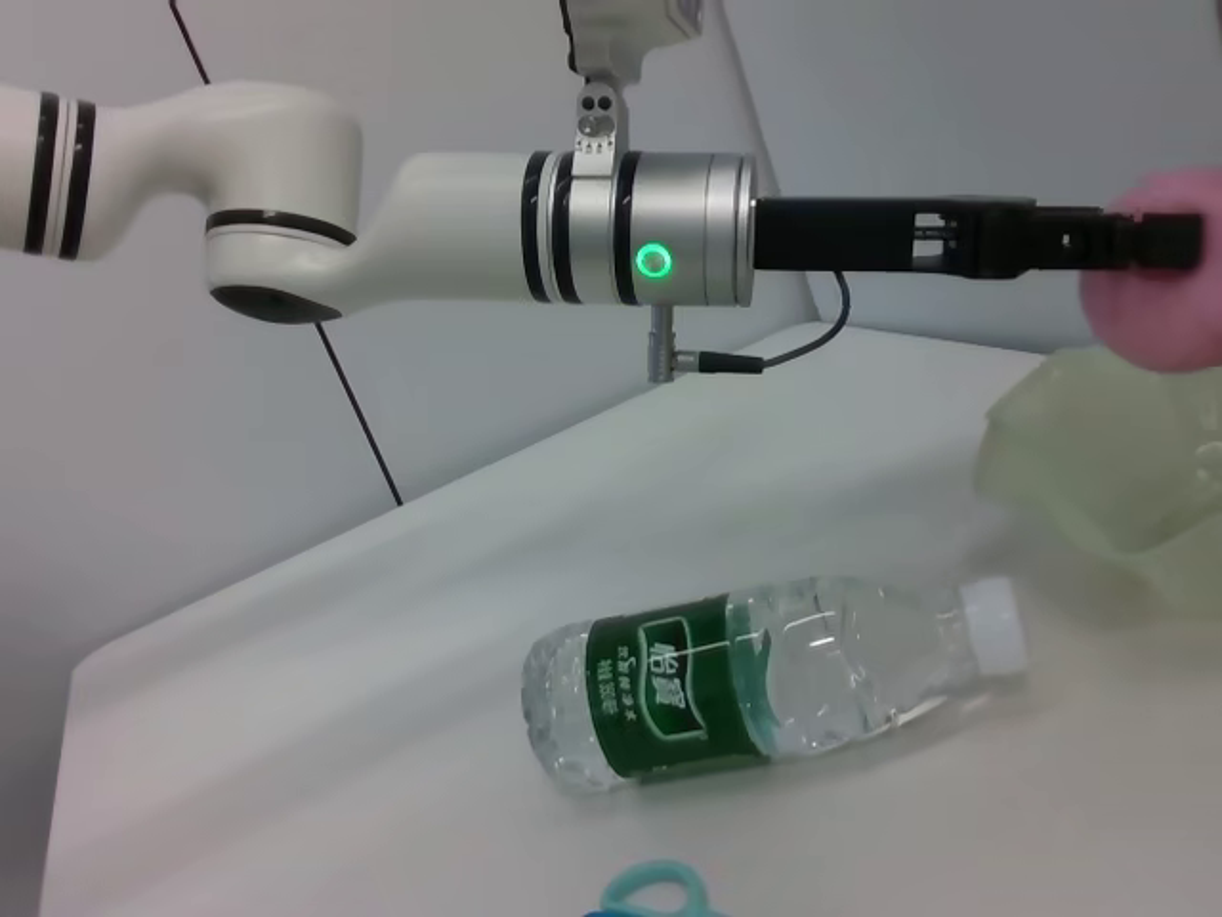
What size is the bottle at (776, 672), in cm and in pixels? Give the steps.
Physical size ≈ 17.6 cm
Opposite edges: (526, 716), (1021, 630)
Apparent size = √((1021 − 526)² + (716 − 630)²) = 502 px
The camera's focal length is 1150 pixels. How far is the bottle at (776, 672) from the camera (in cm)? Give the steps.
Distance from the camera = focal length × physical size / apparent size = 1150 × 17.6 / 502 = 40.3 cm
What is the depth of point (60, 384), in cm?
75.9
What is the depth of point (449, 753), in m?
0.503
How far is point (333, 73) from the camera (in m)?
0.777
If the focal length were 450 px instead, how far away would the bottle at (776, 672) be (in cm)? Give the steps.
Distance from the camera = focal length × physical size / apparent size = 450 × 17.6 / 502 = 15.8 cm
